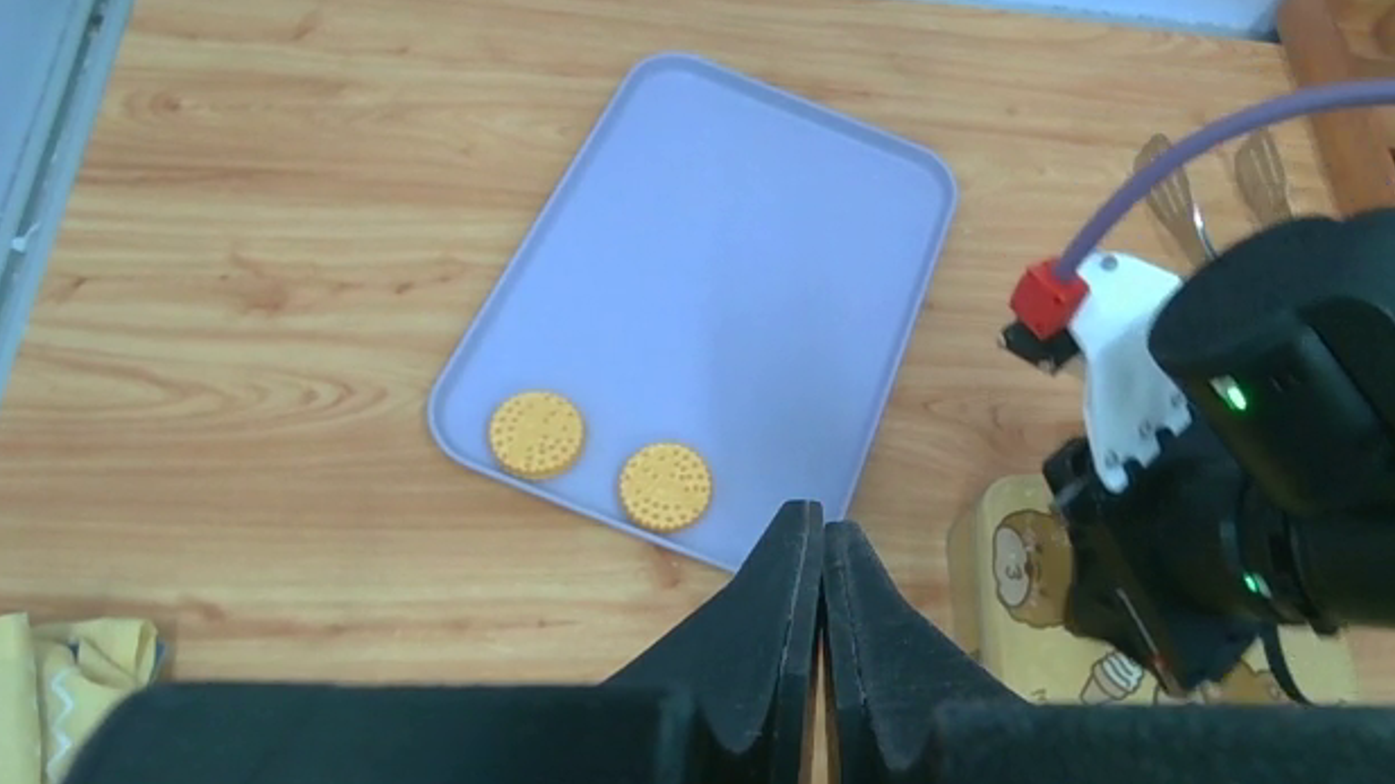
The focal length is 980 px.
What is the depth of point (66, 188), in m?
0.52
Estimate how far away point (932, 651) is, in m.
0.09
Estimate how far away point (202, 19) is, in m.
0.58
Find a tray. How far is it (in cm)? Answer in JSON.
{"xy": [704, 301], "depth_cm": 56.0}
